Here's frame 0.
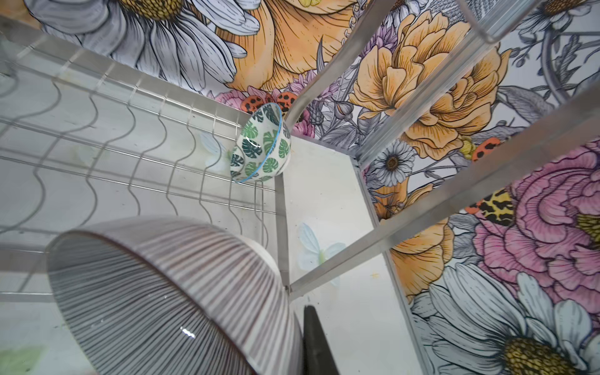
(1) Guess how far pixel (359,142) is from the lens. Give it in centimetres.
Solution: 63.7 cm
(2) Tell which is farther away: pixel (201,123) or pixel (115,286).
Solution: pixel (201,123)
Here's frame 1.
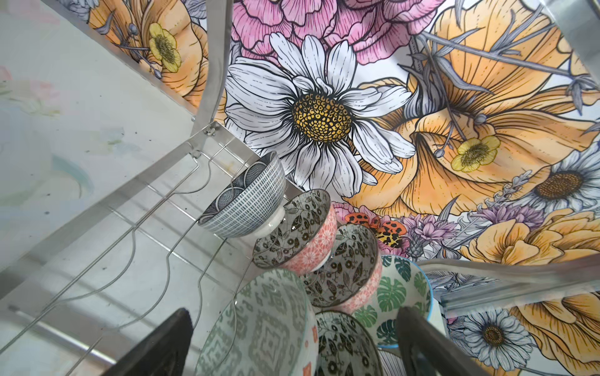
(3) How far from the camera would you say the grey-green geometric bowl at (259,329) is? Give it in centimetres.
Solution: 21.7 cm
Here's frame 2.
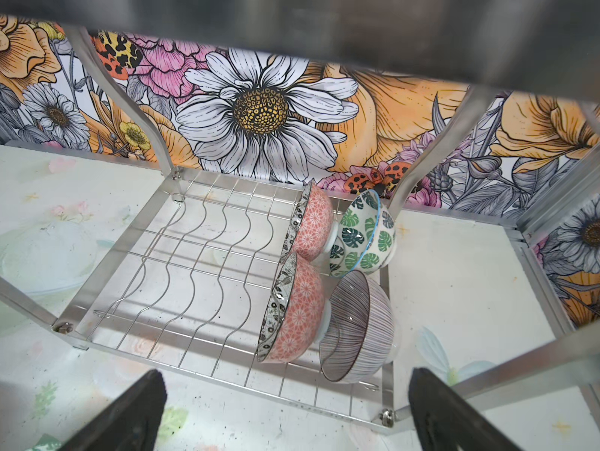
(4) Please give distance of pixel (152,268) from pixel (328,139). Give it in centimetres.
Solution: 37.2 cm
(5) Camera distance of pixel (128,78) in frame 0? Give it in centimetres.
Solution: 31.4 cm
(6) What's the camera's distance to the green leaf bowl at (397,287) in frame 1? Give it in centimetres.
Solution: 31.3 cm
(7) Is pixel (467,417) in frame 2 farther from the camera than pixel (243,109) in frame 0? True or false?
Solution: false
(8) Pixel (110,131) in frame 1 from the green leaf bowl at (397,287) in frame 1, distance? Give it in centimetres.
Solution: 45.0 cm
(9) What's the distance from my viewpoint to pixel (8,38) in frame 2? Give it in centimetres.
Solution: 42.8 cm
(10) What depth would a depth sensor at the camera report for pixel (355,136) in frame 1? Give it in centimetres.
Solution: 36.9 cm
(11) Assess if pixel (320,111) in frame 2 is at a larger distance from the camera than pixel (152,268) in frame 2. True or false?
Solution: true
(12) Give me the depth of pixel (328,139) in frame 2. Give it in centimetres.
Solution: 48.6 cm
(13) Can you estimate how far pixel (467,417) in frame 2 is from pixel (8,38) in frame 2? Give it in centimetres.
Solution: 74.7 cm
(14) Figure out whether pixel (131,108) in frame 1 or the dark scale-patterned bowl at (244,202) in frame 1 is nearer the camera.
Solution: the dark scale-patterned bowl at (244,202) in frame 1
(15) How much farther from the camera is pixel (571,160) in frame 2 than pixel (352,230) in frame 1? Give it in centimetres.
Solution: 16.4 cm
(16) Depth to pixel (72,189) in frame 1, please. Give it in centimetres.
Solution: 22.2 cm
